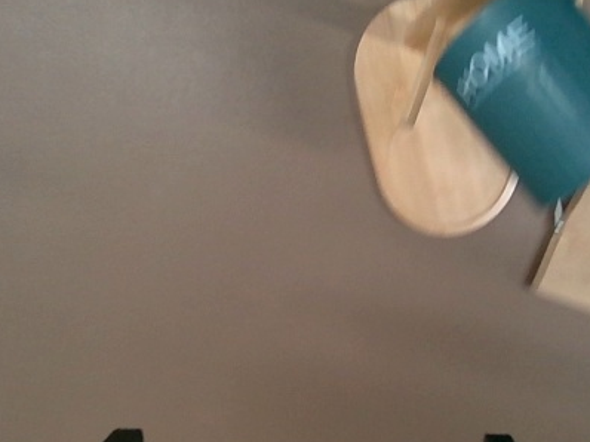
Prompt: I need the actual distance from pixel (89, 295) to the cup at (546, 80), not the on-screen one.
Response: Straight line: 46.2 cm.

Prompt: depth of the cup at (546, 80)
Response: Close to 25.6 cm.

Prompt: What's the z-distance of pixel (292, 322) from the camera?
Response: Depth: 56.9 cm.

